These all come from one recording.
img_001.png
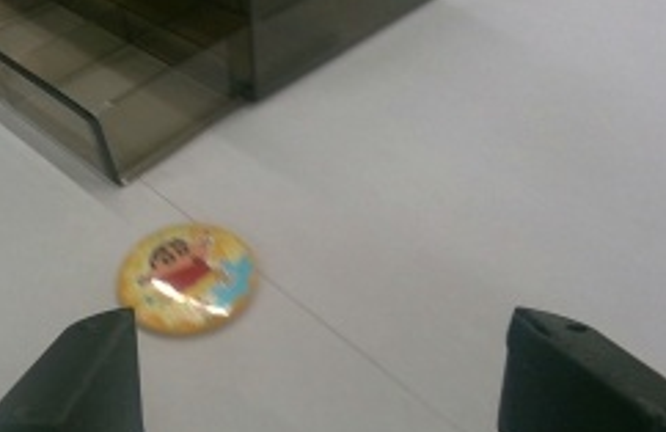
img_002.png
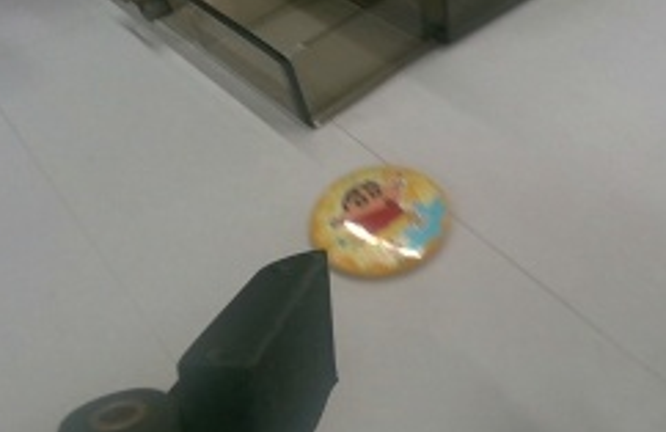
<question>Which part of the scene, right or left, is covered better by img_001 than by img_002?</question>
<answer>right</answer>
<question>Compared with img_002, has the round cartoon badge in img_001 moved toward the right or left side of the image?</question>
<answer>left</answer>
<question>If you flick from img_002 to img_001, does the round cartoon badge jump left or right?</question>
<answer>left</answer>
